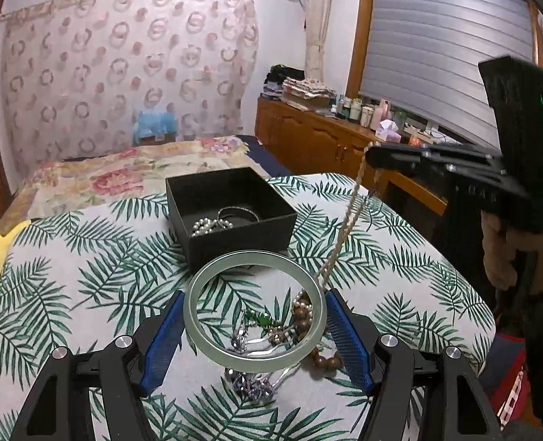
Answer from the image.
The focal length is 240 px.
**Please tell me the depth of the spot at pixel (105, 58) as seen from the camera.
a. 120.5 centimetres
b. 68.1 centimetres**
a. 120.5 centimetres

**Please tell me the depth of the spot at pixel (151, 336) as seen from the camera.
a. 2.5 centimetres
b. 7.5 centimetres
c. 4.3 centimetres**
b. 7.5 centimetres

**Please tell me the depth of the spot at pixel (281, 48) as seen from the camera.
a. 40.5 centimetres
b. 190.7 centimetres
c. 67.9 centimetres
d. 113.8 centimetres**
b. 190.7 centimetres

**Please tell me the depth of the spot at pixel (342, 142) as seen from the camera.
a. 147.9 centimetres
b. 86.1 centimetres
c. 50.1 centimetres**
a. 147.9 centimetres

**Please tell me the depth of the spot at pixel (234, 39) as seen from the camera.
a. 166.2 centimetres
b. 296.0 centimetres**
a. 166.2 centimetres

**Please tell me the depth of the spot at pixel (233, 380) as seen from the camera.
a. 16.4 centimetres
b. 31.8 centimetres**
a. 16.4 centimetres

